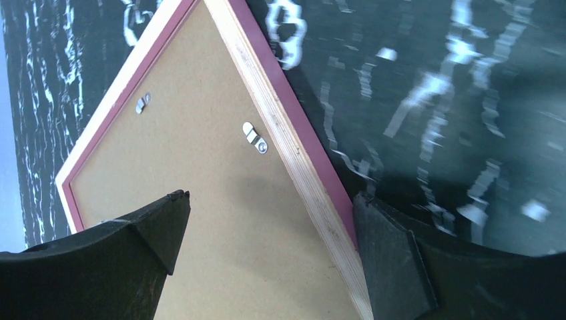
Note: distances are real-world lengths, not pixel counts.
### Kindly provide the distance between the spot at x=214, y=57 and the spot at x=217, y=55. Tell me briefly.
Just about 0.3 cm.

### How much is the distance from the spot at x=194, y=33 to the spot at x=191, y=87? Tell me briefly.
I'd say 3.7 cm.

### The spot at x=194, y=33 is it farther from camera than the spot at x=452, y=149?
Yes

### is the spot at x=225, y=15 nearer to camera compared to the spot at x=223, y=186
Yes

